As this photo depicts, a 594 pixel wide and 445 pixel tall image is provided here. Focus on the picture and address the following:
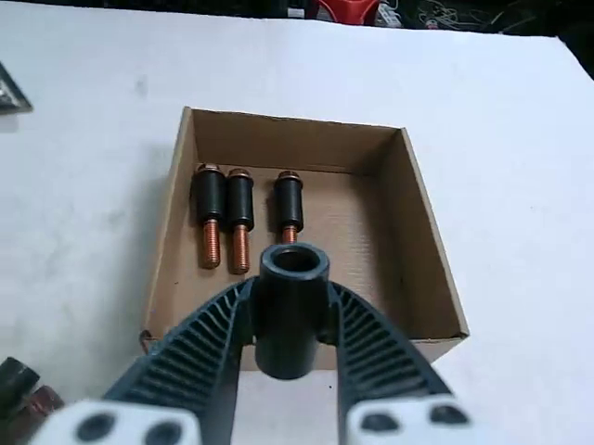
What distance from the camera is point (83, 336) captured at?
219 mm

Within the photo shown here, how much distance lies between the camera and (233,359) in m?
0.104

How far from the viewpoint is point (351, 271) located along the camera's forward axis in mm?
268

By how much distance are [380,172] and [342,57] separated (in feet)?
0.555

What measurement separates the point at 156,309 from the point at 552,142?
372 mm

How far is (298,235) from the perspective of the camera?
278mm

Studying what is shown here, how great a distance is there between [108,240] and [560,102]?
1.447 feet

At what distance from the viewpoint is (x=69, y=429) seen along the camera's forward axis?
70mm

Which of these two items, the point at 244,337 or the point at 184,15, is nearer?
the point at 244,337

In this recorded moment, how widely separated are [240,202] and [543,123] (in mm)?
314

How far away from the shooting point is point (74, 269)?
0.240 metres

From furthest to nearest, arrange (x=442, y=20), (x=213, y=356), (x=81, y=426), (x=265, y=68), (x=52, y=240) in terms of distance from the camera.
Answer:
(x=442, y=20) > (x=265, y=68) > (x=52, y=240) > (x=213, y=356) > (x=81, y=426)

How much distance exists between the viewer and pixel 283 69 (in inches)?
15.48

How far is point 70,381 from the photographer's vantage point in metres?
0.205

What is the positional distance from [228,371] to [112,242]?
18.6cm

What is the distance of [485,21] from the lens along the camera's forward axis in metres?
1.848

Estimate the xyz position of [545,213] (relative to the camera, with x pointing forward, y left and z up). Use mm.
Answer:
(329, -187, 7)

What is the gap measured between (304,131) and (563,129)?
278mm

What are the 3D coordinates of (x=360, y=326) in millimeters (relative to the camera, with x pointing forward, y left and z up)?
(107, -14, -27)

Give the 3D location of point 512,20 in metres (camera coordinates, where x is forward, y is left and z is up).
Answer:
(1.835, -0.901, 0.885)

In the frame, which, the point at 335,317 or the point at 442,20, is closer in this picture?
the point at 335,317

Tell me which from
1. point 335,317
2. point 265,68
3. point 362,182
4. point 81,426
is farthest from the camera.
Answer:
point 265,68

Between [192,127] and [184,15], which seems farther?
[184,15]
